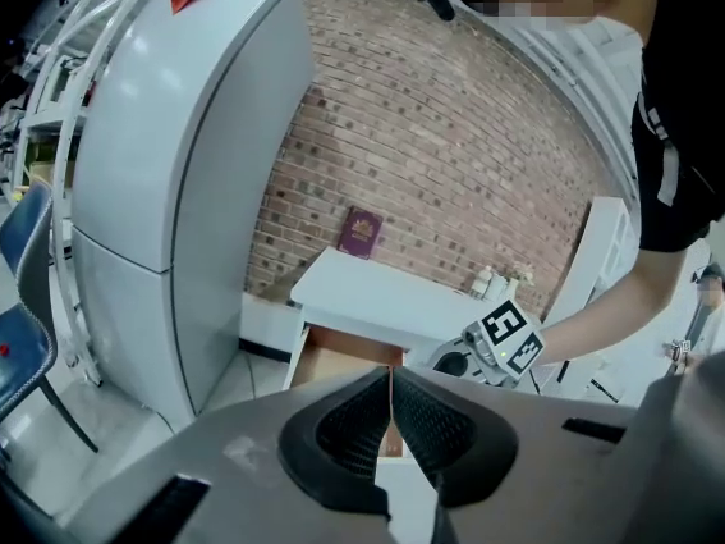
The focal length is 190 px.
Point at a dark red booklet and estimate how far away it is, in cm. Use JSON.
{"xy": [359, 232], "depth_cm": 87.7}
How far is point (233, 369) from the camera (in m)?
0.79
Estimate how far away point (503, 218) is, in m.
1.05
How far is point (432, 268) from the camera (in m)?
1.06
